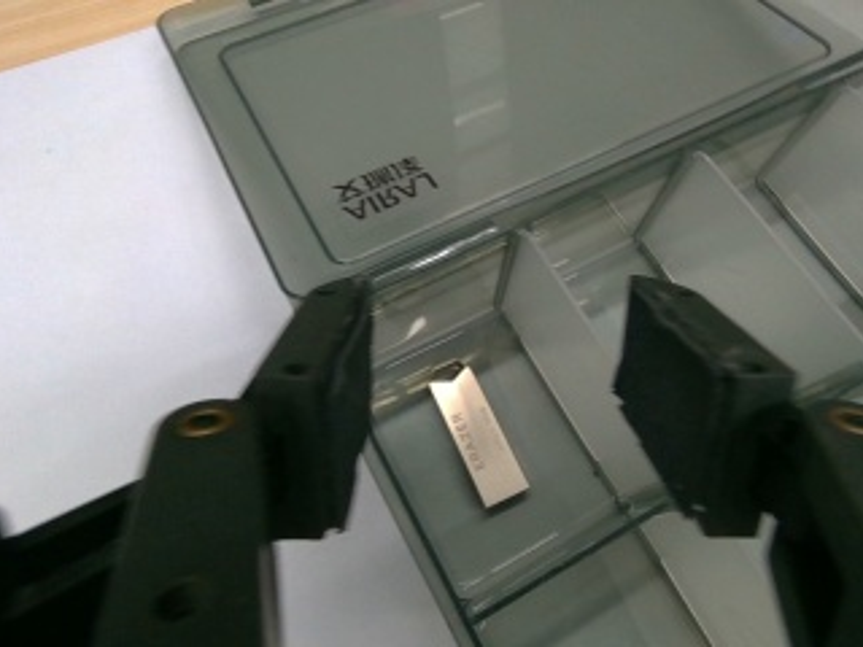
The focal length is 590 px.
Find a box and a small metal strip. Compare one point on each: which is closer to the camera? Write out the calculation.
Box: at (492, 155), depth: about 18.2 cm
Small metal strip: at (467, 411), depth: about 14.8 cm
Comparison: 14.8 < 18.2
Answer: small metal strip
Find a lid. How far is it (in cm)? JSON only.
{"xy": [403, 114], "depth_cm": 18.7}
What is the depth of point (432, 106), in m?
0.190
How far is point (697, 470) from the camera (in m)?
0.079
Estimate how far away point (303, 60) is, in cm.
19.6
